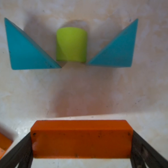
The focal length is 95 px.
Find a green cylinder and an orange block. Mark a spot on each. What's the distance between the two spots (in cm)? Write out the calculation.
Green cylinder: at (71, 44), depth ≈ 9.7 cm
Orange block: at (81, 138), depth ≈ 8.1 cm
Difference in the image plane ≈ 8.2 cm
Depth difference = 9.7 - 8.1 = 1.6 cm
Total distance = √(difference in the image plane² + depth difference²) = √(8.2² + 1.6²) = 8.4 cm
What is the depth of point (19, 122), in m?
0.12
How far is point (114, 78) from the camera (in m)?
0.12
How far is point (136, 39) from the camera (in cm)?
11.7
